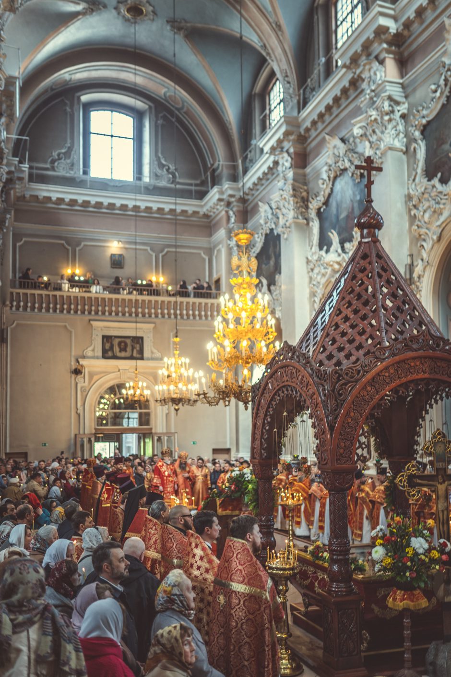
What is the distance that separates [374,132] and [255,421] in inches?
345

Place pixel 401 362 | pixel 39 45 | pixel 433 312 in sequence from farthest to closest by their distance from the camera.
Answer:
pixel 39 45 → pixel 433 312 → pixel 401 362

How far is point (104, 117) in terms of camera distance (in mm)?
25391

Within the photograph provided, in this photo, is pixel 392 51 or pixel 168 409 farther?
pixel 168 409

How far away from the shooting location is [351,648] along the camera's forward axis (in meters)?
5.40

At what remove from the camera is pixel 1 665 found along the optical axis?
267cm

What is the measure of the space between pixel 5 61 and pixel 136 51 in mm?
5677

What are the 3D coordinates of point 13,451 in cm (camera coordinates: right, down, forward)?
(-674, 359, 2128)

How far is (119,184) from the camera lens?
24.9m

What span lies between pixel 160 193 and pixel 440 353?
20929 mm

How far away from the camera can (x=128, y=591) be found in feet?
15.4

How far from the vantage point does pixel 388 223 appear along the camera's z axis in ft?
43.1

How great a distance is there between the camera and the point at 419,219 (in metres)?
12.9

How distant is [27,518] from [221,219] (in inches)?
737

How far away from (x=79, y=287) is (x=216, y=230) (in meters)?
5.60

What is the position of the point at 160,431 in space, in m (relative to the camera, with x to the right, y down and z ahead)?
(-2.25, 3.20, 23.02)

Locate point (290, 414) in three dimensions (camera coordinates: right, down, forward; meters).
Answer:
(0.71, 0.82, 7.29)

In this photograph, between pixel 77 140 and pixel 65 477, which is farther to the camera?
pixel 77 140

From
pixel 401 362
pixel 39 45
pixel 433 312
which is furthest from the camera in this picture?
pixel 39 45

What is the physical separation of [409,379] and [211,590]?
7.58 ft

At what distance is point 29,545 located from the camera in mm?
6512

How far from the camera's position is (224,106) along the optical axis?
23547 millimetres

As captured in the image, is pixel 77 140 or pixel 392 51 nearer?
pixel 392 51
